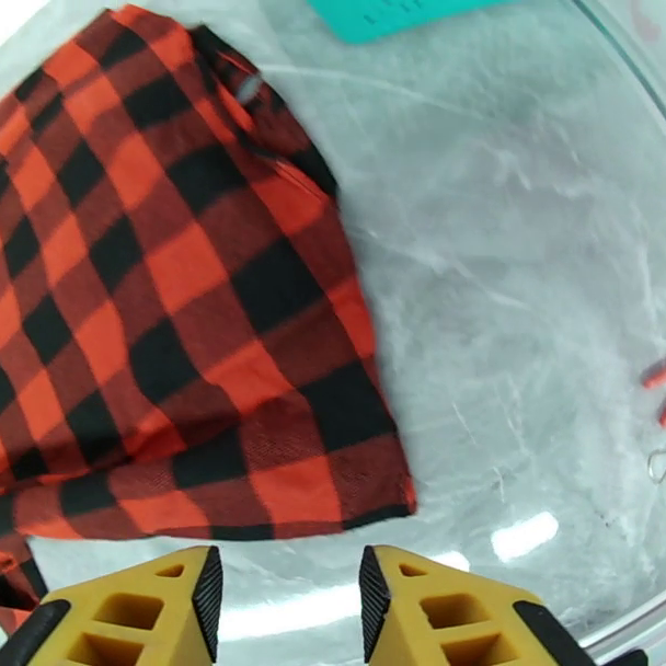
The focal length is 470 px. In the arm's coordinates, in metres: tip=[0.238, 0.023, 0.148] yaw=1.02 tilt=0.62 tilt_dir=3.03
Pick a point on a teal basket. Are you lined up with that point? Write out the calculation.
Teal basket: pixel (359, 22)
Going straight down, the gripper lands at: (375, 456)
Error right in the picture: about 0.006 m, ignoring height (the point only appears left of the landing spot because of the viewpoint)
Error up in the picture: about 0.248 m
Picture right, in the arm's axes = (cos(yaw), sin(yaw)) = (cos(1.02), sin(1.02)) = (0.523, 0.852)
Picture up, in the arm's axes = (-sin(yaw), cos(yaw)) = (-0.852, 0.523)
Move = error right * picture right + error up * picture up = 0.006 * (0.523, 0.852) + 0.248 * (-0.852, 0.523) = (-0.208, 0.135) m
Target = tip + move = (0.238, 0.023) + (-0.208, 0.135) = (0.030, 0.158) m
Distance to move = sqrt((-0.208)^2 + 0.135^2) = 0.248 m
Lined up (within 0.02 m)? 0.248 >= 0.02, so no
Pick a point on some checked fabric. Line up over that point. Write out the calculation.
Checked fabric: pixel (118, 331)
Going straight down, the gripper lands at: (375, 456)
Error right in the picture: about -0.149 m
Error up in the picture: about 0.066 m
Picture right, in the arm's axes = (cos(yaw), sin(yaw)) = (cos(1.02), sin(1.02)) = (0.523, 0.852)
Picture up, in the arm's axes = (-sin(yaw), cos(yaw)) = (-0.852, 0.523)
Move = error right * picture right + error up * picture up = -0.149 * (0.523, 0.852) + 0.066 * (-0.852, 0.523) = (-0.134, -0.092) m
Target = tip + move = (0.238, 0.023) + (-0.134, -0.092) = (0.104, -0.069) m
Distance to move = sqrt((-0.134)^2 + (-0.092)^2) = 0.163 m
Lined up before moving (within 0.02 m)? 0.163 >= 0.02, so no
